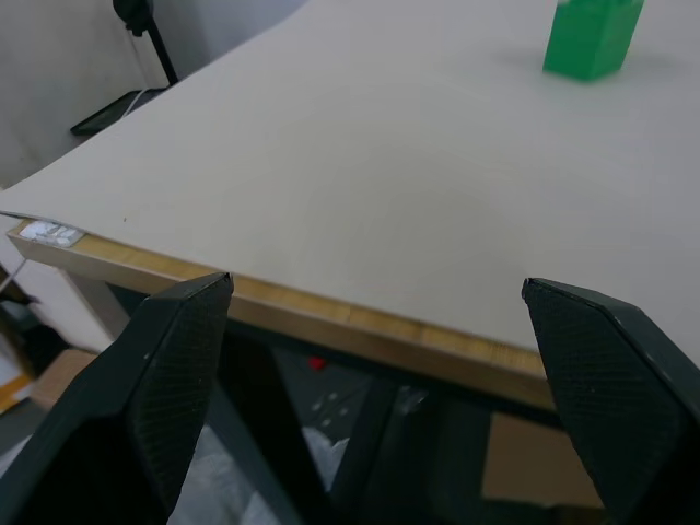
Given pixel (343, 264) and pixel (147, 303), return the one closer to the camera.
Answer:
Pixel (147, 303)
Given pixel (337, 277) and pixel (586, 400), return the one closer to the camera.
Answer:
Pixel (586, 400)
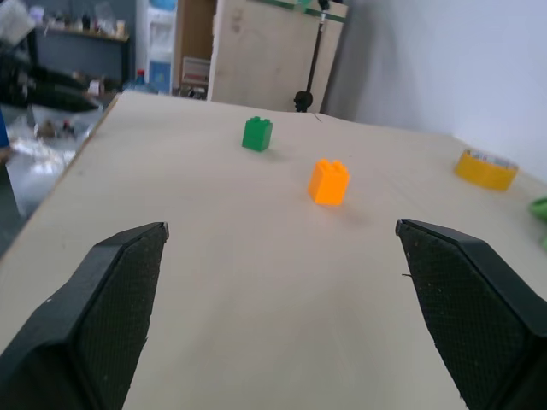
Given pixel (107, 162) and pixel (403, 192), return the one closer to the camera.
Answer:
Pixel (107, 162)
Given pixel (422, 284) and pixel (483, 360), return the one closer to the camera.
Answer:
Pixel (483, 360)
